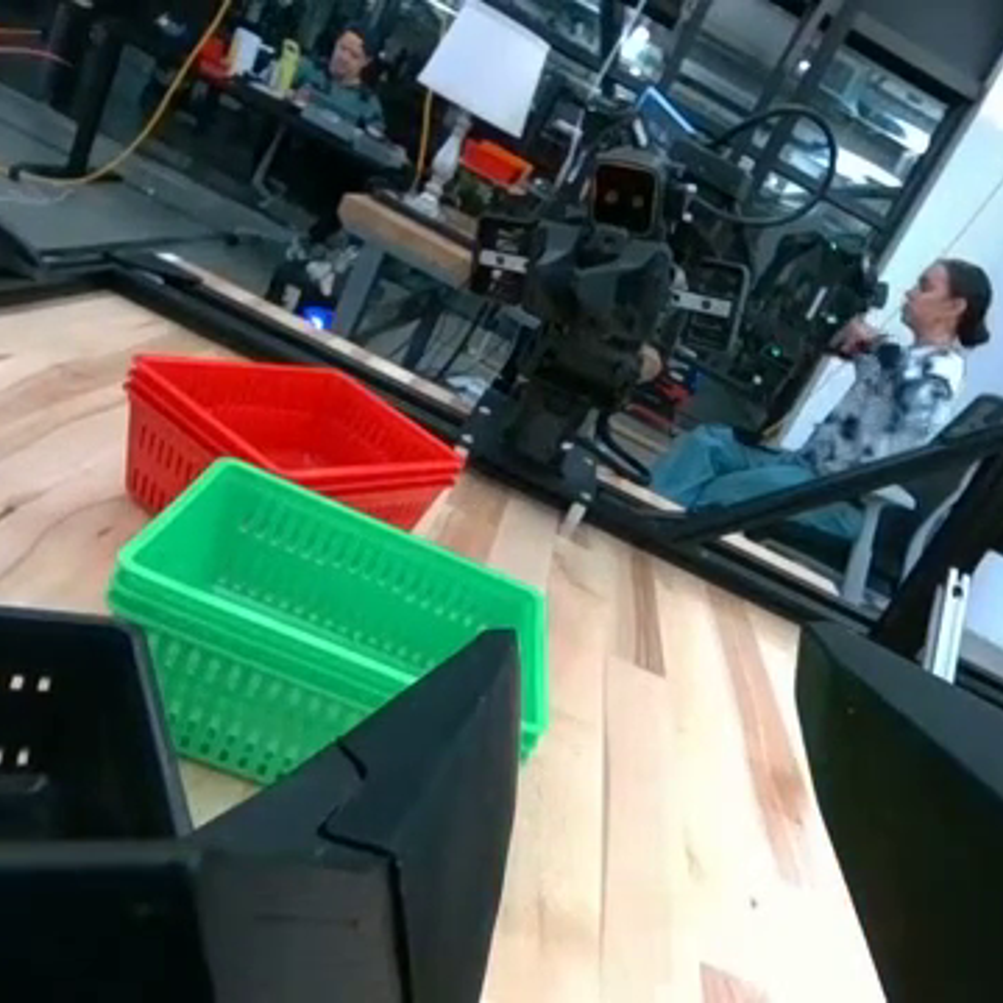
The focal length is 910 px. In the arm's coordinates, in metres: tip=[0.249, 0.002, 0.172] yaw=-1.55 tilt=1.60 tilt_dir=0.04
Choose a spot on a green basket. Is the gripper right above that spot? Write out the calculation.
Green basket: at (321, 656)
Going straight down, the gripper lands: below the picture
Offset right in the picture ~ -0.044 m
Offset up in the picture ~ 0.169 m
Picture right, in the arm's axes = (cos(yaw), sin(yaw)) = (cos(-1.55), sin(-1.55)) = (0.021, -1.000)
Picture up, in the arm's axes = (-sin(yaw), cos(yaw)) = (1.000, 0.021)
Move = offset right * picture right + offset up * picture up = -0.044 * (0.021, -1.000) + 0.169 * (1.000, 0.021) = (0.168, 0.048) m
Target = tip + move = (0.249, 0.002) + (0.168, 0.048) = (0.417, 0.050) m
Length of the move = sqrt(0.168**2 + 0.048**2) = 0.175 m
Lined up (within 0.02 m)? 0.175 >= 0.02, so no
